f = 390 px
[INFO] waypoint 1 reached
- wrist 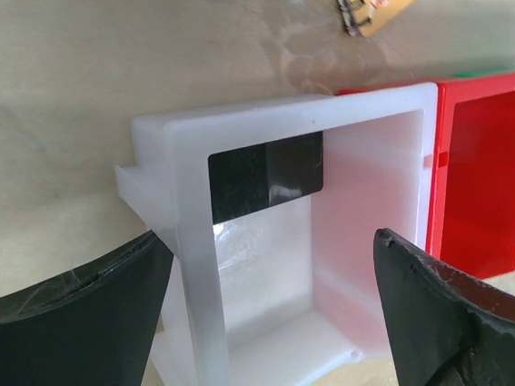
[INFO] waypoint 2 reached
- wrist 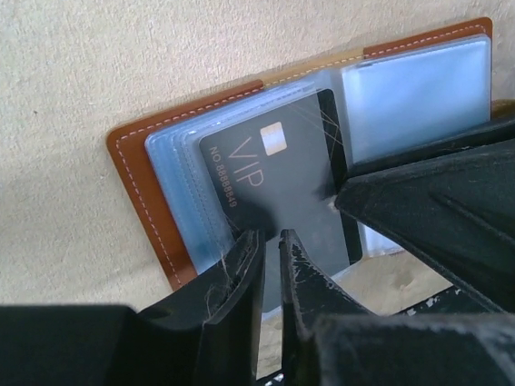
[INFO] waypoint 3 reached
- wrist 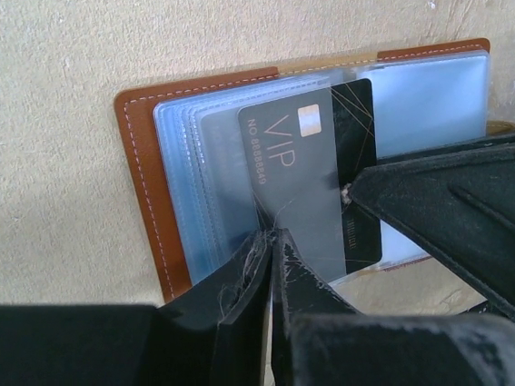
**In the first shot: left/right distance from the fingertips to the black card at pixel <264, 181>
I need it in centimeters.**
Just about 0.6 cm to the left.

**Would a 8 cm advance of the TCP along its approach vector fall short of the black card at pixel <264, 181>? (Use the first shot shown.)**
No

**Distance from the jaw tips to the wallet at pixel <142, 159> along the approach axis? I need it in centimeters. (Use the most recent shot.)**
1.2 cm from the fingertips.

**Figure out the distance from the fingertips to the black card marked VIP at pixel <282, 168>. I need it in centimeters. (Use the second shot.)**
Approximately 2.7 cm.

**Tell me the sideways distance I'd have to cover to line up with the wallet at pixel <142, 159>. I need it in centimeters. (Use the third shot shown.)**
Just about 4.4 cm to the left.

